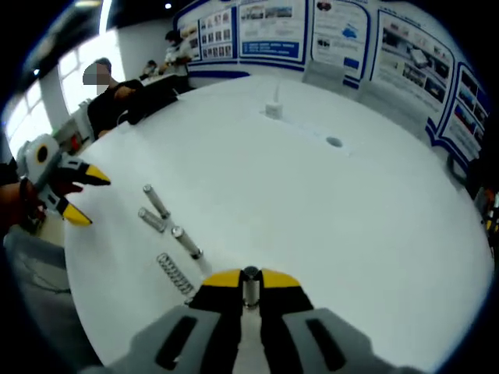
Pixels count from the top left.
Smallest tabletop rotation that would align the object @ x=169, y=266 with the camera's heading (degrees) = 47
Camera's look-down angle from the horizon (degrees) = 48
